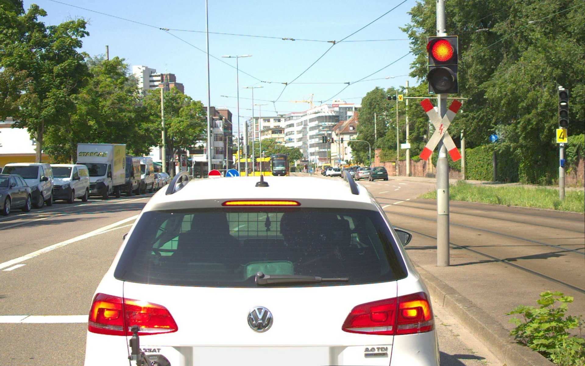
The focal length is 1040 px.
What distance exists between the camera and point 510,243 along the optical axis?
58.2 feet

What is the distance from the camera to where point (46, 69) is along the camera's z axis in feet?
180

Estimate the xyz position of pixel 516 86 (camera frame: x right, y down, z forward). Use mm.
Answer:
(11278, -4578, 52054)

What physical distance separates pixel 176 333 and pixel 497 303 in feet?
20.4

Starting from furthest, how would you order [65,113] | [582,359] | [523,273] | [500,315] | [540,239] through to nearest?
[65,113] → [540,239] → [523,273] → [500,315] → [582,359]

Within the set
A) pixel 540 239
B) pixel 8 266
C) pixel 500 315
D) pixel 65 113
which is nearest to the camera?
pixel 500 315

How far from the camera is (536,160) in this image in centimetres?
5887

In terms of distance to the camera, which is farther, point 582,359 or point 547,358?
point 547,358

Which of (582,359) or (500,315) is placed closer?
(582,359)

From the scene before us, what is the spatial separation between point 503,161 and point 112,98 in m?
25.7

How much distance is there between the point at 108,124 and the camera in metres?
64.6

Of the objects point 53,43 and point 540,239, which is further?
point 53,43

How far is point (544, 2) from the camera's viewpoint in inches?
2177

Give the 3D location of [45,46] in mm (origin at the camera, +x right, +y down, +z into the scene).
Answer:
(-13149, -7079, 55941)

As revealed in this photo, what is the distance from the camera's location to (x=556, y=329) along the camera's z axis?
25.4 ft

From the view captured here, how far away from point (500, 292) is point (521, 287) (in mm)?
660

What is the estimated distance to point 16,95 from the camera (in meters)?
46.8

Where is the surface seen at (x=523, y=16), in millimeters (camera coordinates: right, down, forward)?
(12336, -8538, 55217)

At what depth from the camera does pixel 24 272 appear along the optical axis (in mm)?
15130

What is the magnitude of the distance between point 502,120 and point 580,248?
43.9 metres

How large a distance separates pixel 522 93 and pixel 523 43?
3999mm

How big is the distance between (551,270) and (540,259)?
1434mm

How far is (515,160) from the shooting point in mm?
65480
